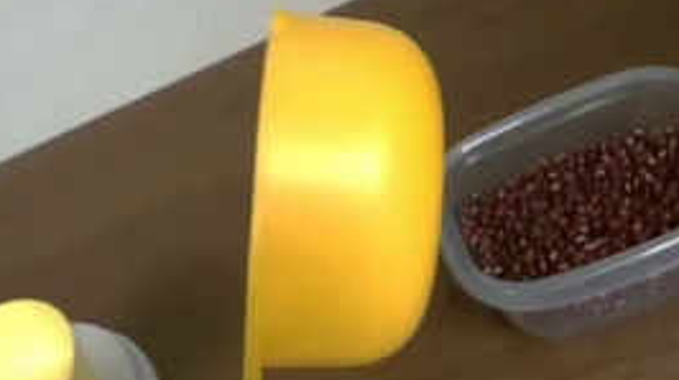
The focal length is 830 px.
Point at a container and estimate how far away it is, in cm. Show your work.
Location: (644, 98)
Edges: (560, 94), (650, 305)
Span in the image = √((650 - 560)² + (305 - 94)²) = 229 px
True span ≈ 12.2 cm
Distance = focal length × true span / span in the image = 830 × 12.2 / 229 = 44.2 cm
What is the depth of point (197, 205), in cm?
64.2
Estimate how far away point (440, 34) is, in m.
0.659
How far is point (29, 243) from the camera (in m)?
0.695
